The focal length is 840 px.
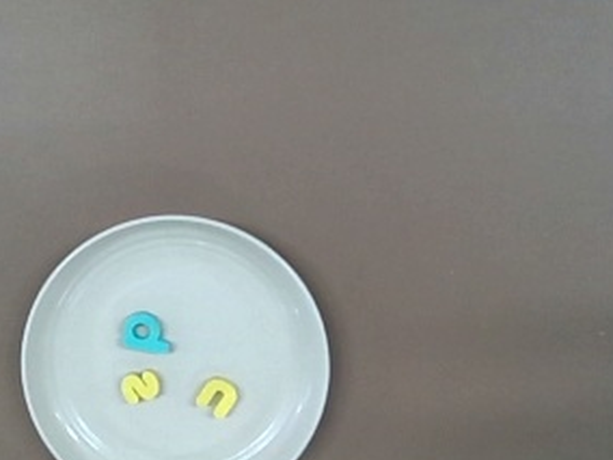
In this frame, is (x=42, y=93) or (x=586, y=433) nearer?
(x=42, y=93)

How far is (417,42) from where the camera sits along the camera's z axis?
1.783 feet

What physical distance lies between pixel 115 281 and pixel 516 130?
0.906ft

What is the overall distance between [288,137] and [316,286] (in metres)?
0.099

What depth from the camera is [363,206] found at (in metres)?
0.550

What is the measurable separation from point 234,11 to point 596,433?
1.205 feet

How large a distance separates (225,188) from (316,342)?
0.115 metres

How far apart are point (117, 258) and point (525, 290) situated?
0.878 feet

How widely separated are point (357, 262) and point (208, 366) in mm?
120

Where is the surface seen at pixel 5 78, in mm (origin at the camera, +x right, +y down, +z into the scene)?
(-195, -97, 530)

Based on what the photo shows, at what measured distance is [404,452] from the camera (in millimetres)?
566

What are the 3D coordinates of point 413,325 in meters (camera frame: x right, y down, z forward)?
(0.070, 0.063, 0.559)

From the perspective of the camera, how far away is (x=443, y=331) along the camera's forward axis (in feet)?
1.838

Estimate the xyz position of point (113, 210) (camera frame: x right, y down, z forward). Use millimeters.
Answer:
(-127, -13, 541)

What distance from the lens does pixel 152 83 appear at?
536 millimetres

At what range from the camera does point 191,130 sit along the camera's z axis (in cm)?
54.0

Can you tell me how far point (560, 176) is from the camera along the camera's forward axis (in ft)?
1.825

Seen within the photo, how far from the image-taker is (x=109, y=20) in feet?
1.741

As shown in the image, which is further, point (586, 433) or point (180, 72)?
point (586, 433)

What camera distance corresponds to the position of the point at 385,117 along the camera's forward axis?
21.51 inches
